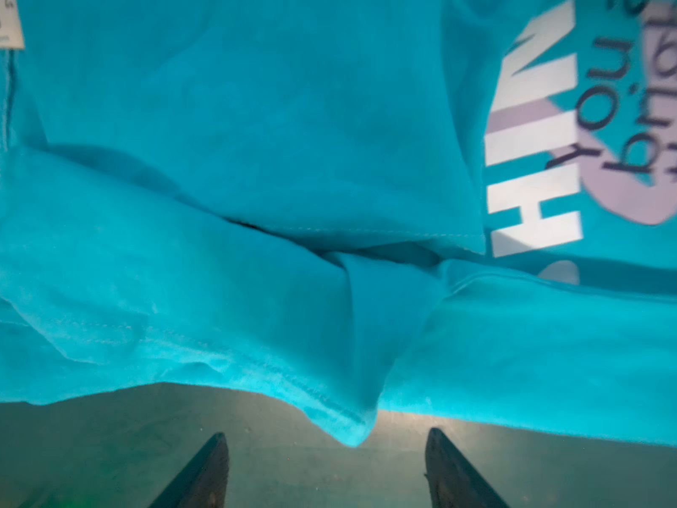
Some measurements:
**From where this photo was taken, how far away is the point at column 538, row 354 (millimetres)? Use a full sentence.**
Along the camera's viewing axis, the point at column 538, row 354 is 122 millimetres out.

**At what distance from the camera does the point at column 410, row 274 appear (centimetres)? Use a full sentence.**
The camera sees the point at column 410, row 274 at a depth of 10.6 centimetres.

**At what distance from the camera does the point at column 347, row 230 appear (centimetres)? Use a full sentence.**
The camera sees the point at column 347, row 230 at a depth of 10.3 centimetres.

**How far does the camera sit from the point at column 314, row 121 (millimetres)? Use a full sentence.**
The point at column 314, row 121 has a depth from the camera of 104 millimetres.

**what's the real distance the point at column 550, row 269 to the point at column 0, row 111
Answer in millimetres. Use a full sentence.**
Between the point at column 550, row 269 and the point at column 0, row 111, the distance is 227 millimetres.

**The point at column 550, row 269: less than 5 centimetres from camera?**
no

